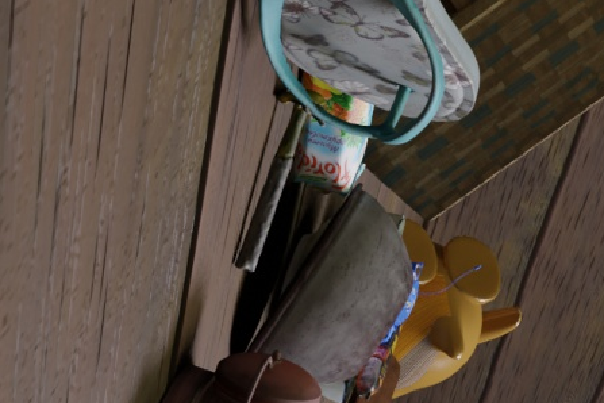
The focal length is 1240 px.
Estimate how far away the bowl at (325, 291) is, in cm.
81.3
